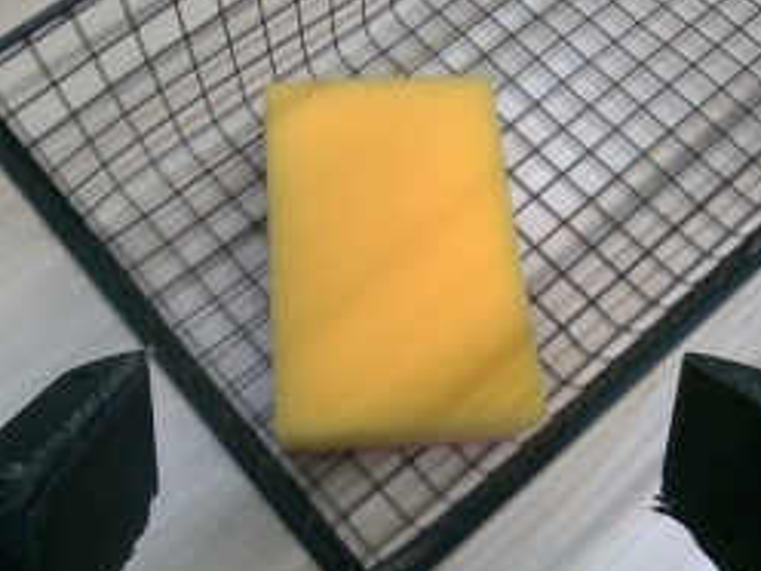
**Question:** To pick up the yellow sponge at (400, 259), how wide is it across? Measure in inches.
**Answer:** approximately 2.6 inches

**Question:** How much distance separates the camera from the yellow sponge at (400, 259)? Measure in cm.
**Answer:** approximately 17.6 centimetres

